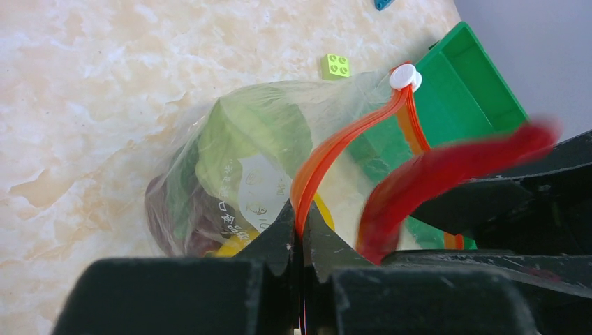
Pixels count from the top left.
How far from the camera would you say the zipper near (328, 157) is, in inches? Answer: About 4.6 in.
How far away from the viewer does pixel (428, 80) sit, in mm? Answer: About 553 mm.
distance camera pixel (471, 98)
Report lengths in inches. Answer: About 23.9 in.
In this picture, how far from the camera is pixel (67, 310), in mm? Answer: About 31 mm.
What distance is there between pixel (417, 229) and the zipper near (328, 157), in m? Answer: About 0.359 m.
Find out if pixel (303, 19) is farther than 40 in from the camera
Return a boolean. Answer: False
